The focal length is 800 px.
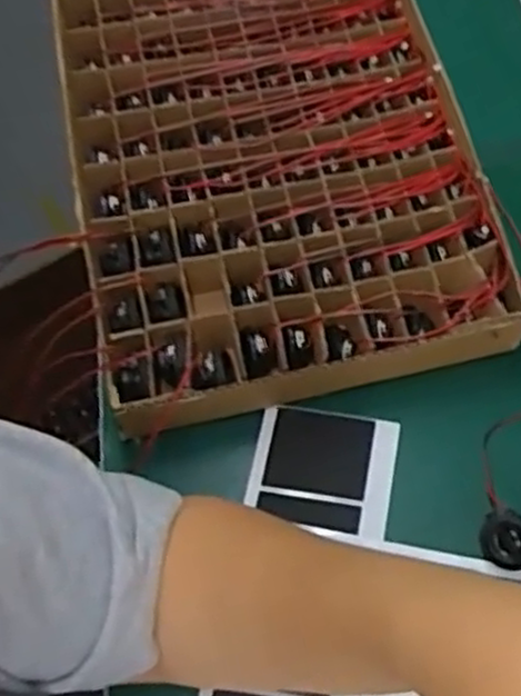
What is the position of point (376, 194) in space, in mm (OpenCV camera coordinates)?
(75, -98, 508)

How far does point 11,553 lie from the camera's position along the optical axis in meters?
0.303

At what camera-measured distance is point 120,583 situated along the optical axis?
334 mm

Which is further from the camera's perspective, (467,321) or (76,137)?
(76,137)

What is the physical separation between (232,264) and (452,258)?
0.444 feet

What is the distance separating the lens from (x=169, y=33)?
0.597 metres

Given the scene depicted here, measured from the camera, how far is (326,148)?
20.88 inches

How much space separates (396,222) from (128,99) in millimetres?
208

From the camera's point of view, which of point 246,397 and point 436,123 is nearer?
point 246,397

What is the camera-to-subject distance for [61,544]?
1.081ft

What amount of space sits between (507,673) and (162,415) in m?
0.300

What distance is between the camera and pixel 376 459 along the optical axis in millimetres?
474

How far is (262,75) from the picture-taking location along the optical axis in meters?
0.568

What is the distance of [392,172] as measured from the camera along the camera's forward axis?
519 mm

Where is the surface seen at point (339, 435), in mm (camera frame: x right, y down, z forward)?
(49, 53, 485)

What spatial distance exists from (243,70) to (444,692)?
465 mm

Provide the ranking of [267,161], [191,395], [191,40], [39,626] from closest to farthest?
[39,626] → [191,395] → [267,161] → [191,40]

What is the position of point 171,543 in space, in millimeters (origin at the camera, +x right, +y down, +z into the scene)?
(-37, 85, 359)

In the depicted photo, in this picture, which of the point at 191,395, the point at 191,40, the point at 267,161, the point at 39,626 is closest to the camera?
the point at 39,626

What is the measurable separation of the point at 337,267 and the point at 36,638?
267mm

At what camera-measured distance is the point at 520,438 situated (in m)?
0.476

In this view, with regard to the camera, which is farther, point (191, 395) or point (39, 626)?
point (191, 395)

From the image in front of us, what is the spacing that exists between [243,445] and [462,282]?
0.543 feet
